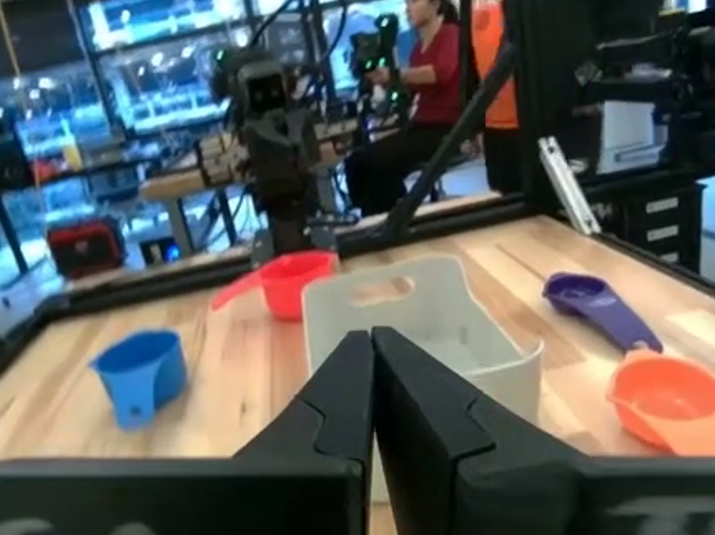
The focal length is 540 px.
Input: Judging by the image, how wide do you think the blue cup is? Answer in a sentence.
Output: It measures about 7.0cm.
Input: From the camera, how far is the blue cup? Tell me briefly.
Output: Depth: 46.5cm.
